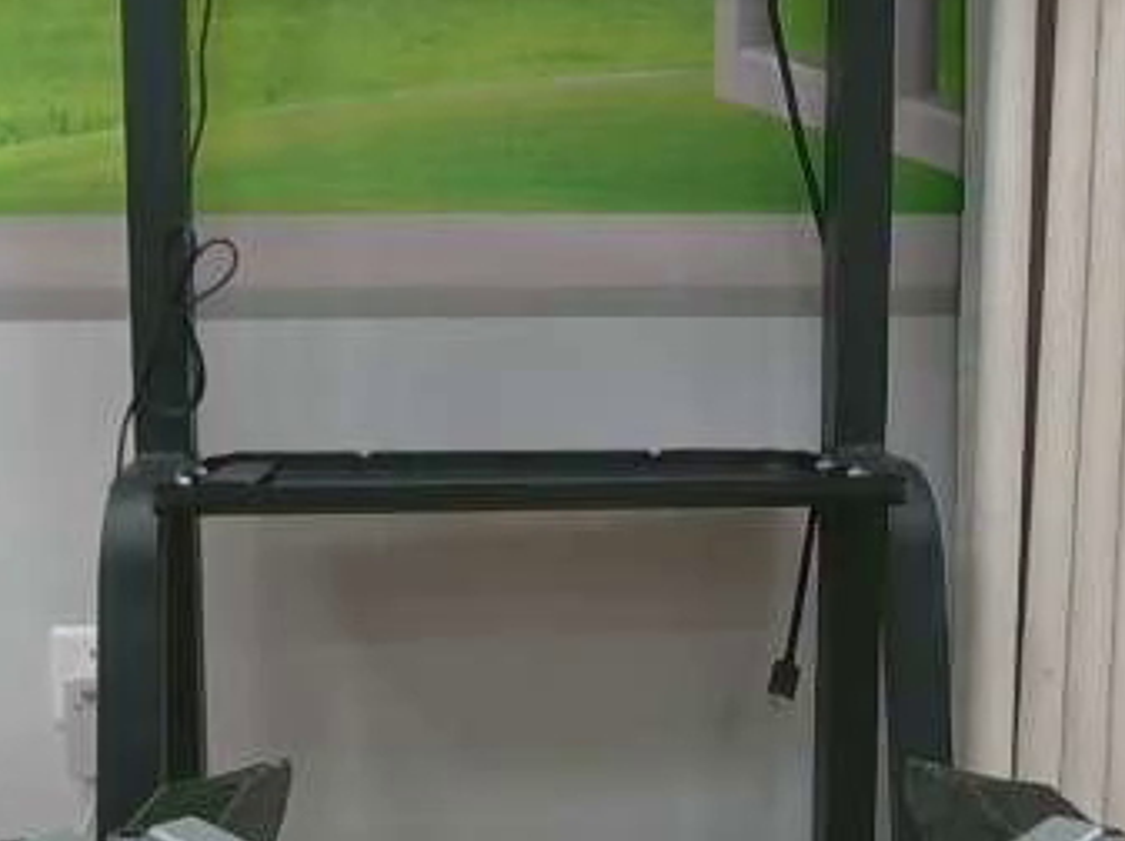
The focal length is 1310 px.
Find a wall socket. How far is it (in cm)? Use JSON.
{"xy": [68, 679], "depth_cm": 108.4}
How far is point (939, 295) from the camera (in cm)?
109.7
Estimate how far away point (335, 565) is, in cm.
109.7
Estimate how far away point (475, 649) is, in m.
1.112
